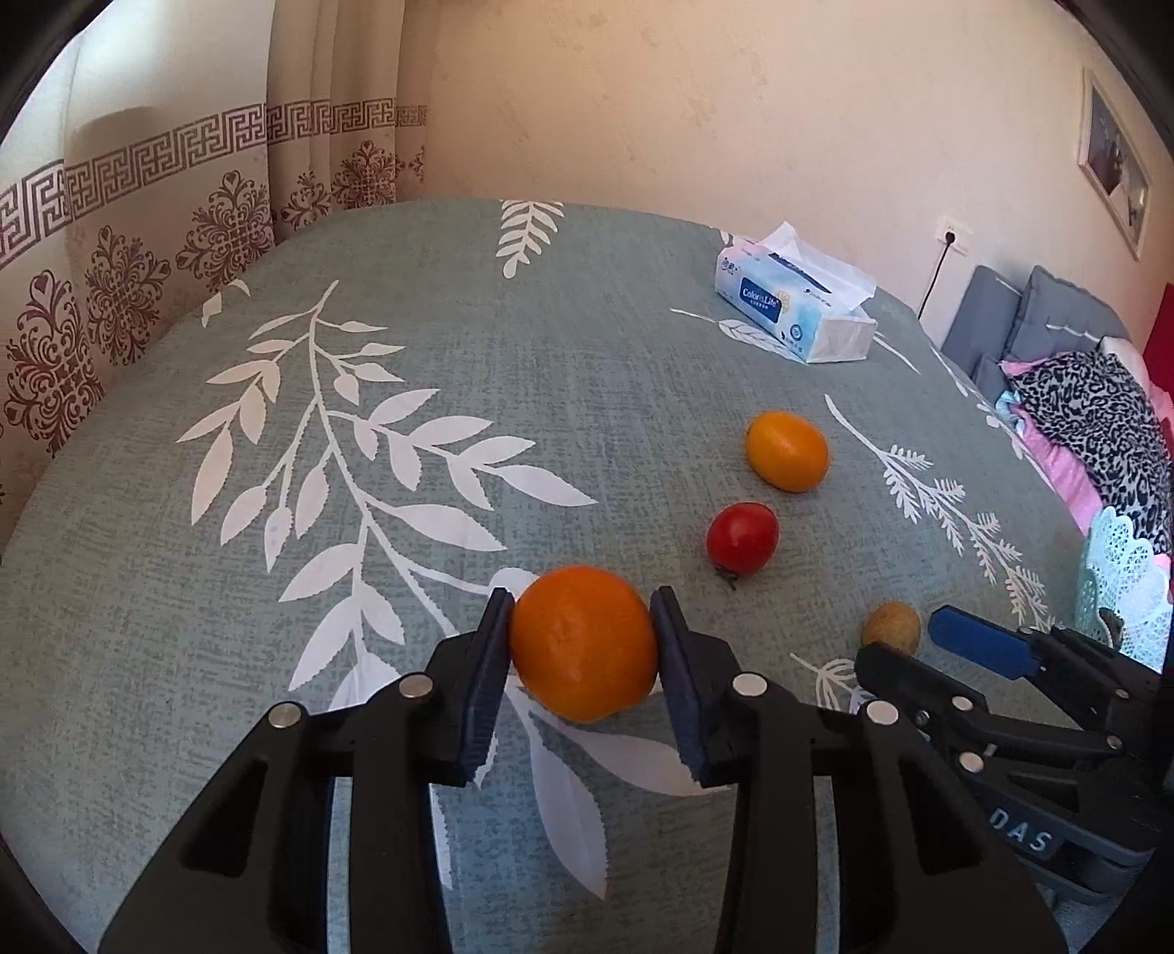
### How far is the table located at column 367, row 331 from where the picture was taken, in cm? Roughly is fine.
About 25 cm.

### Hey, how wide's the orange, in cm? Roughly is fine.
Looks like 4 cm.

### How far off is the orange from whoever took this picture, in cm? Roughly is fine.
I'd say 10 cm.

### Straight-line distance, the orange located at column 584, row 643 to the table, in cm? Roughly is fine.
24 cm

